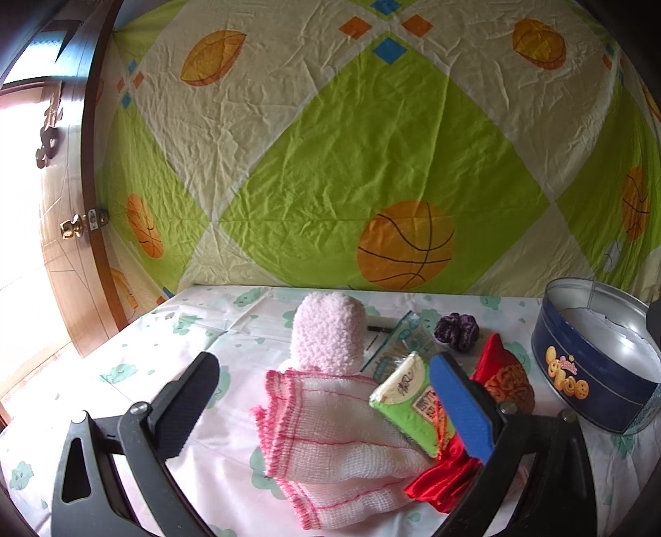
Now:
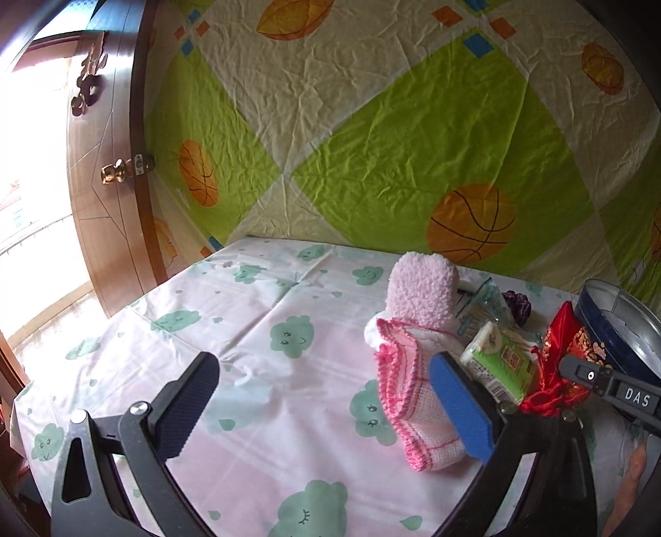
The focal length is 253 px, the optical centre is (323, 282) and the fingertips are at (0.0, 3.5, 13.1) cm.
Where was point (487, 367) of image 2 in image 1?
[392, 419]
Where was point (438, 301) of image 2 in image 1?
[337, 346]
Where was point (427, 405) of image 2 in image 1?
[302, 465]
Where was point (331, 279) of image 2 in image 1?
[259, 324]
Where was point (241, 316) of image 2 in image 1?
[171, 368]
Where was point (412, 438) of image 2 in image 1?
[294, 495]
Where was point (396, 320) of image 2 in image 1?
[292, 370]
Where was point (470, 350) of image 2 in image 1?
[372, 399]
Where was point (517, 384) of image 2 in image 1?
[432, 440]
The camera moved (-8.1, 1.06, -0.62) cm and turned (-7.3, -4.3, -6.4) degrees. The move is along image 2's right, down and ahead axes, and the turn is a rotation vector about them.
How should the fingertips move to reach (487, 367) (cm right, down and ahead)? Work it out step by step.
Match in image 1: (392, 419)
Lens distortion: too large to triangulate
Depth ≈ 16.0 cm
Right of the camera ≈ 12.9 cm
Down from the camera ≈ 6.6 cm
From the fingertips = (right, down, depth) − fingertips = (12.9, 6.6, 16.0) − (0.0, 3.5, 13.1) = (12.9, 3.1, 2.9) cm
Between the fingers? no
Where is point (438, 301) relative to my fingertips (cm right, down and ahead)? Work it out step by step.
Match in image 1: (337, 346)
Lens distortion: too large to triangulate
Depth ≈ 20.8 cm
Right of the camera ≈ 10.3 cm
Down from the camera ≈ 1.7 cm
From the fingertips = (right, down, depth) − fingertips = (10.3, 1.7, 20.8) − (0.0, 3.5, 13.1) = (10.3, -1.8, 7.7) cm
Between the fingers? no
